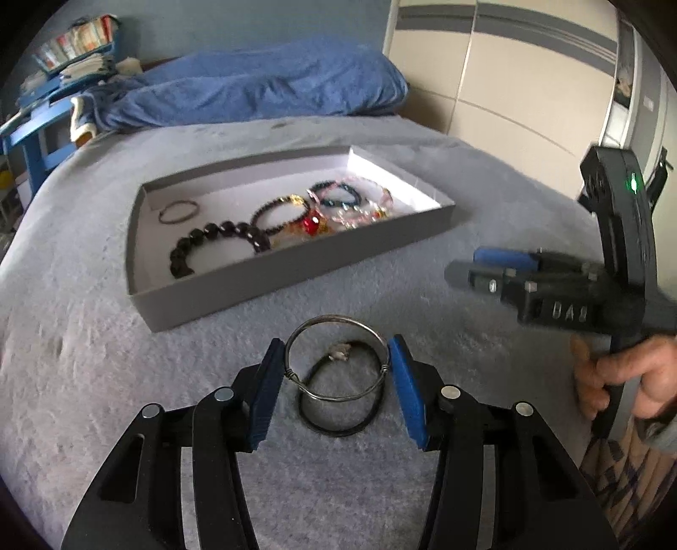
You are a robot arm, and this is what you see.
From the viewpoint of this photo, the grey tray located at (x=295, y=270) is 0.171 m away.
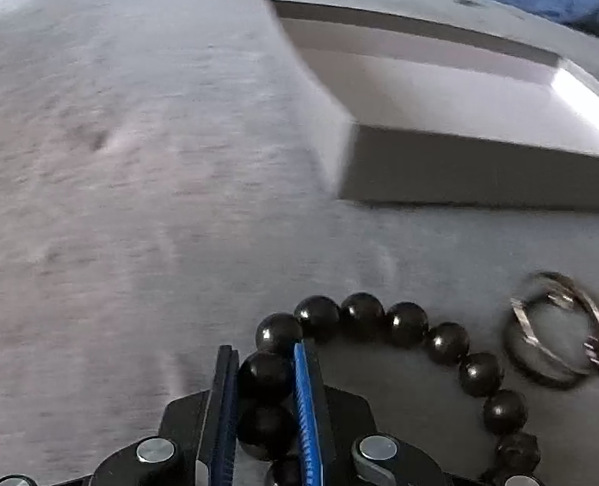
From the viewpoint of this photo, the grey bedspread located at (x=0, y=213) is 0.156 m away.
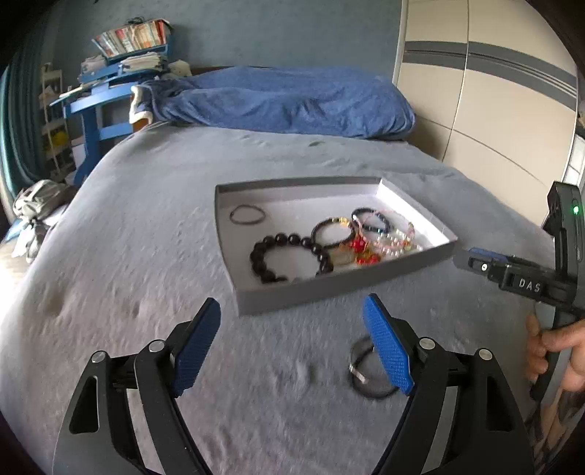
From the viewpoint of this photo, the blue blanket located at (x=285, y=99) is 0.870 m away.
